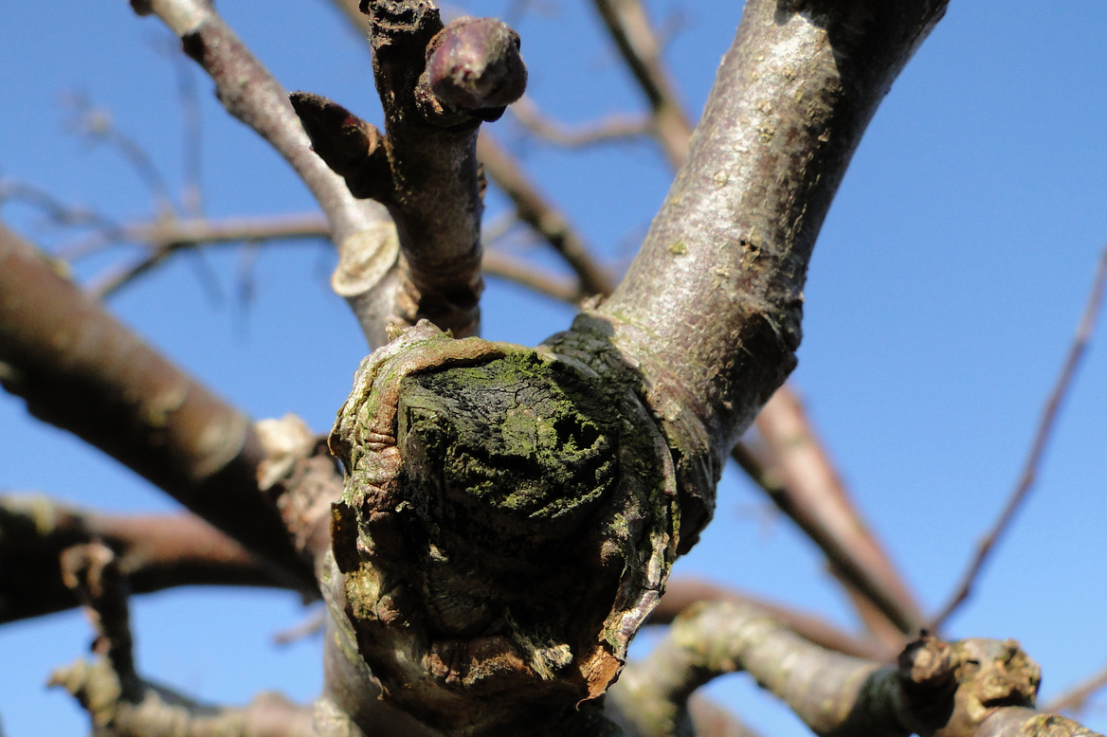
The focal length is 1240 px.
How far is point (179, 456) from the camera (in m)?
0.266
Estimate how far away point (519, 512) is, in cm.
13.8
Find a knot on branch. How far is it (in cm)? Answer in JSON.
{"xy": [495, 529], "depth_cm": 14.1}
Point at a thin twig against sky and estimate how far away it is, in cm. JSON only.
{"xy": [1043, 427], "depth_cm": 31.7}
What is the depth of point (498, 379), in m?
0.144
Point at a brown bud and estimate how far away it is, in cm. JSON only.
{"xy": [476, 64], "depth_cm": 12.7}
